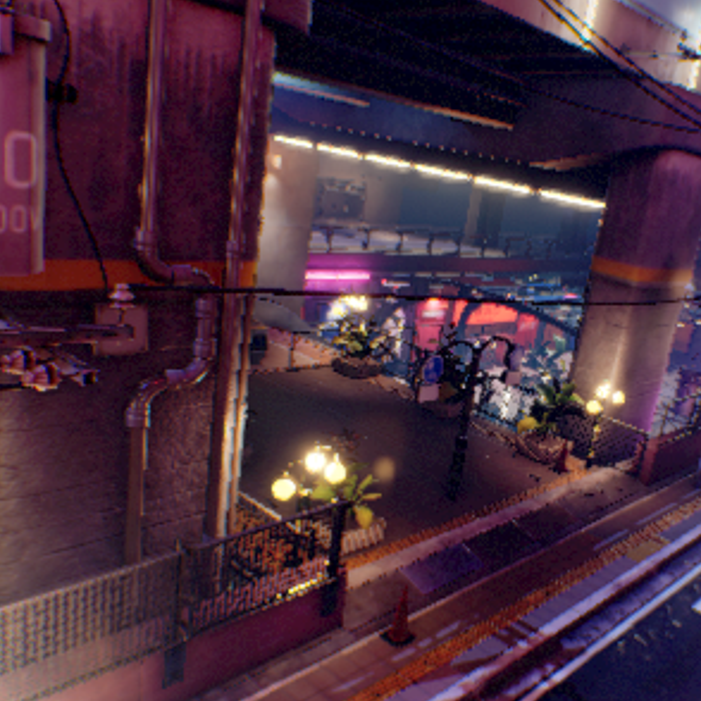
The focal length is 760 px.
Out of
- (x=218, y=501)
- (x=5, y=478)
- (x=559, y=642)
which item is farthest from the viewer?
(x=559, y=642)

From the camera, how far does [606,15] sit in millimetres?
15038

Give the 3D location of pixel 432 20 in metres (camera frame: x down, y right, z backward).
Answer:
(-6.64, 1.80, -15.81)

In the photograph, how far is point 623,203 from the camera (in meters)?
17.8

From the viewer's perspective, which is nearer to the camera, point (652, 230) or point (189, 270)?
point (189, 270)

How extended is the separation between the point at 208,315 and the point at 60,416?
1.94 meters

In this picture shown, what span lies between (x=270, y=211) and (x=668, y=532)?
2111 cm

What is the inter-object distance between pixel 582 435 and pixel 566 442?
1458 mm

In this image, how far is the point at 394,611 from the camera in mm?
11700

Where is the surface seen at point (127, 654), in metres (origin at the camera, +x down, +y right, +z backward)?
(3.30, -2.28, -8.73)

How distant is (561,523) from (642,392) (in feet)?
20.7

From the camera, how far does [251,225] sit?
33.6 ft

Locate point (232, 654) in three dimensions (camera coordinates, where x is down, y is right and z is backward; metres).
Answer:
(3.87, -1.39, -9.97)

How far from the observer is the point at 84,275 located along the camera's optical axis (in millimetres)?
9033

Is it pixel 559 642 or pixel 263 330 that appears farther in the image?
pixel 263 330

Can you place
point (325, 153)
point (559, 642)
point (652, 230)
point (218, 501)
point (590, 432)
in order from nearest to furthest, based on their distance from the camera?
1. point (218, 501)
2. point (559, 642)
3. point (652, 230)
4. point (590, 432)
5. point (325, 153)

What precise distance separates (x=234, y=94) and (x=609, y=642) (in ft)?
31.8

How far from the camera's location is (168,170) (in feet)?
30.5

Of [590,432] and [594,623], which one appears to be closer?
[594,623]

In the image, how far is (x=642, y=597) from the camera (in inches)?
512

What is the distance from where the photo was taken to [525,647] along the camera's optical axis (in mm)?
11061

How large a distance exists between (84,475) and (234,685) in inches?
126

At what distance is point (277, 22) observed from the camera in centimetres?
955
